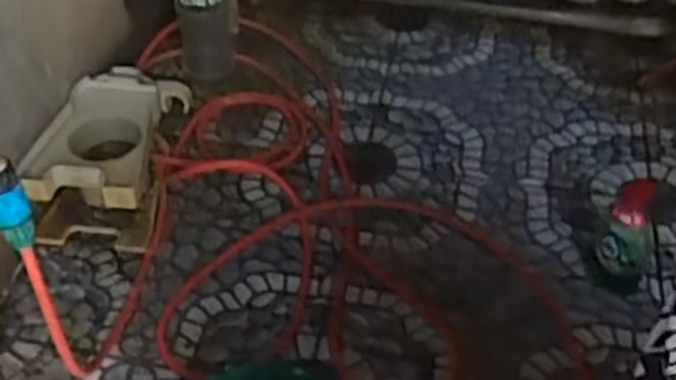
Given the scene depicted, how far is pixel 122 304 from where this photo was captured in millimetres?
1064

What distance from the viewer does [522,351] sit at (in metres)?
1.019

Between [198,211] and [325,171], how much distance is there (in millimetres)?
186

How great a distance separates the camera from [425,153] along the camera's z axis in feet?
4.148

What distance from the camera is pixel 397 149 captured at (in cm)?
127.9

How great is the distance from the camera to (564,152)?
125.3cm

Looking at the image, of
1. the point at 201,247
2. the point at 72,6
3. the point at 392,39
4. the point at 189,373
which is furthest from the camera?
the point at 392,39

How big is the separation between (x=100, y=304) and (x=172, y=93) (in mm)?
304

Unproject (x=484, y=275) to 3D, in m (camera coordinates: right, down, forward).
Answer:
(0.183, 0.107, 1.091)

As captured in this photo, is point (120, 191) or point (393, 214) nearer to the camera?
point (120, 191)

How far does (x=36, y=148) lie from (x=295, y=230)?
366 mm

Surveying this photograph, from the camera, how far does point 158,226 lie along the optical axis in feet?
3.775

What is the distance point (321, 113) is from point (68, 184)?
1.374 ft

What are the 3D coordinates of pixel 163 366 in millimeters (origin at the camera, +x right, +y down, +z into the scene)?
(-202, 204, 990)

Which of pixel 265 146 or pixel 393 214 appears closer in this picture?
pixel 393 214

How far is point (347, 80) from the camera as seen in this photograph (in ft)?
4.584

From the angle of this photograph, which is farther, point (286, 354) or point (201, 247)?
point (201, 247)

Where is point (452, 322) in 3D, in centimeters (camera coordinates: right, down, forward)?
(13.7, 15.9, 104.5)

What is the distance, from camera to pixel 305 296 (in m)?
1.067

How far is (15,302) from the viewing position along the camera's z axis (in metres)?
1.055

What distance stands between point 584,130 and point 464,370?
468 mm

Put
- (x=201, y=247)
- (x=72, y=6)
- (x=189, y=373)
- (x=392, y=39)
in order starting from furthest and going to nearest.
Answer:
1. (x=392, y=39)
2. (x=72, y=6)
3. (x=201, y=247)
4. (x=189, y=373)

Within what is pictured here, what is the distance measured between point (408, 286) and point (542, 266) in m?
0.173
